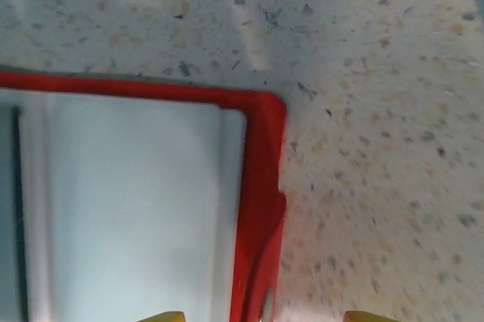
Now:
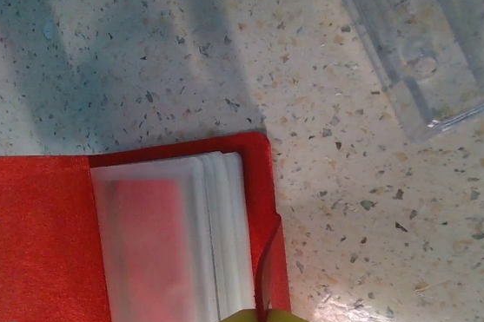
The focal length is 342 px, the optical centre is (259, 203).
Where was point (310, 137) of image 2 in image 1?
[406, 139]
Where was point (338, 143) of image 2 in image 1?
[440, 149]
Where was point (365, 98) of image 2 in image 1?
[480, 100]
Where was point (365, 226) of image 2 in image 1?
[460, 243]
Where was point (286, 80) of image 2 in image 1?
[383, 69]
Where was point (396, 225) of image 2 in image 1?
out of view
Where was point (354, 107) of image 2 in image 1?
[466, 109]
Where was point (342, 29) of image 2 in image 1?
[464, 17]
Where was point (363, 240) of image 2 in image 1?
[456, 258]
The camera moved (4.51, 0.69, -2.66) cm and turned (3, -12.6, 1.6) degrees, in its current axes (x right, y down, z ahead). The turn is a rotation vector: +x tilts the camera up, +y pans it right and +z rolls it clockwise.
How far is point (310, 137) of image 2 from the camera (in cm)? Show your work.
Match in image 1: (406, 139)
Lens distortion: small
Corrected for the turn = (406, 139) rotated by (-3, 12.6, -1.6) degrees = (502, 145)
Parallax in x = 502 - 310 = 192 px
Pixels from centre = 502 - 259 = 243 px
Depth = (focal length · move right - pixels from centre · move ahead) / parallax = (342 · 4.51 - 243 · (-2.66)) / 192 = (1542.42 - (-646.38)) / 192 = 2188.8 / 192 = 11.4 cm
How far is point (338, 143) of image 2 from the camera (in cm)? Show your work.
Match in image 1: (440, 149)
Lens distortion: small
Corrected for the turn = (440, 149) rotated by (-3, 12.6, -1.6) degrees = (547, 153)
Parallax in x = 547 - 338 = 209 px
Pixels from centre = 547 - 259 = 288 px
Depth = (focal length · move right - pixels from centre · move ahead) / parallax = (342 · 4.51 - 288 · (-2.66)) / 209 = (1542.42 - (-766.08)) / 209 = 2308.5 / 209 = 11.0 cm
